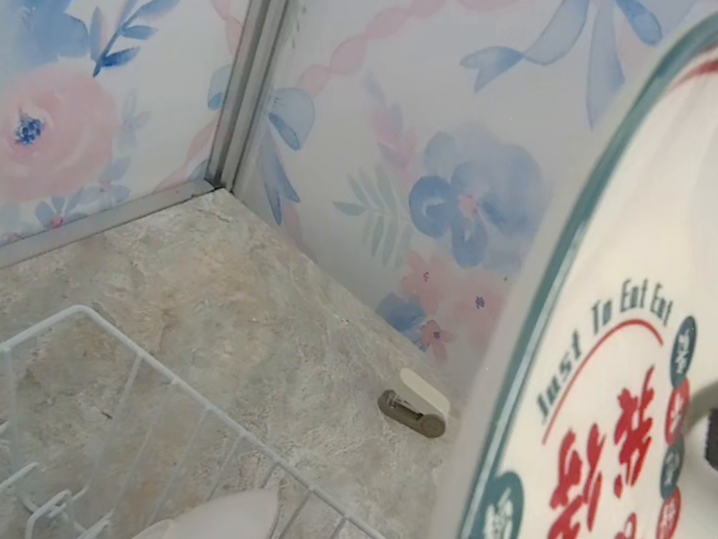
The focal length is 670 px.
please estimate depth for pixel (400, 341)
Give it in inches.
~27.8 inches
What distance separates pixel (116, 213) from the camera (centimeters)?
~68.4 centimeters
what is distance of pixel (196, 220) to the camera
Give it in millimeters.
~721 millimeters
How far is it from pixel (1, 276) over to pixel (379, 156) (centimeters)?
~37.7 centimeters
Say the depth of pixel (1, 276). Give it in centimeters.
~55.8 centimeters
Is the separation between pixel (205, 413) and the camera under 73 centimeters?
yes
